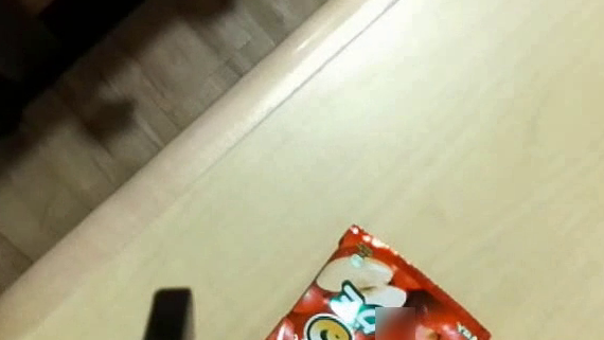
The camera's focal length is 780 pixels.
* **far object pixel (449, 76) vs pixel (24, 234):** pixel (24, 234)
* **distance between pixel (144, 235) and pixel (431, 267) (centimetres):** 15.8
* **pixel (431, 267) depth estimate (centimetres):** 43.0
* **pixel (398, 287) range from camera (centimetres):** 41.5
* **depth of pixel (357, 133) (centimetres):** 42.8
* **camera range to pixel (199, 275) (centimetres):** 41.4
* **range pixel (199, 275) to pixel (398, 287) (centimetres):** 10.7
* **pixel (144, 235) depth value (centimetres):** 41.1
